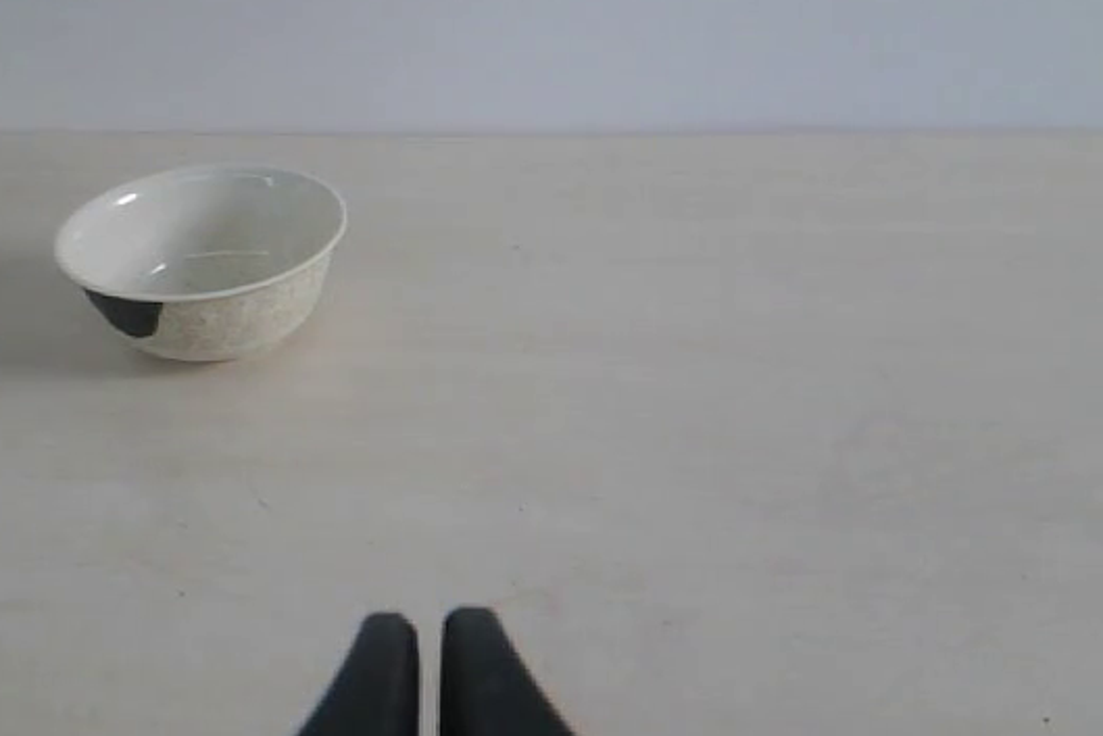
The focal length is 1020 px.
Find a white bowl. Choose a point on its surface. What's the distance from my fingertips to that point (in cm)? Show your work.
Where the fingertips would meet: at (428, 684), depth ≈ 12.0 cm
White bowl: at (201, 263), depth ≈ 50.2 cm
Forward = object depth - fingertip depth = 50.2 - 12.0 = 38.2 cm
Right of the fingertips ≈ -11.3 cm
Down from the fingertips ≈ -10.4 cm
Straight-line distance = sqrt(forward^2 + right^2 + down^2) = sqrt(38.2^2 + (-11.3)^2 + (-10.4)^2) = 41.2 cm
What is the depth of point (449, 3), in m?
0.608
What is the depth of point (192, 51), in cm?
64.0
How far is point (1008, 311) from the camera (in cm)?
46.8
